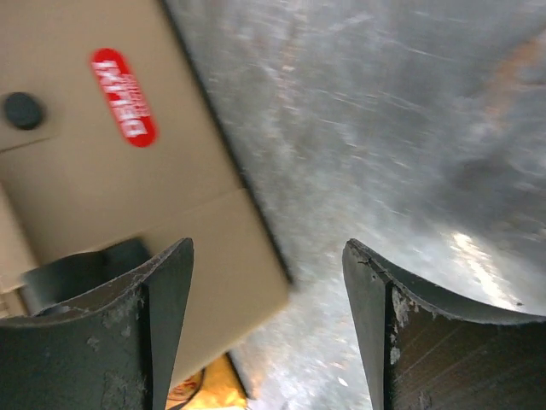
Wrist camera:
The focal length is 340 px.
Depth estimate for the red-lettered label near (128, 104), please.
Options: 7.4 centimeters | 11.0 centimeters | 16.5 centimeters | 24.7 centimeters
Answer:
24.7 centimeters
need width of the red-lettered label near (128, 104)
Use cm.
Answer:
2.7 centimeters
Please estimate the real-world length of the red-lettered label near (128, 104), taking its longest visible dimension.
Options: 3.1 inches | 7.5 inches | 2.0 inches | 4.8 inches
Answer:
3.1 inches
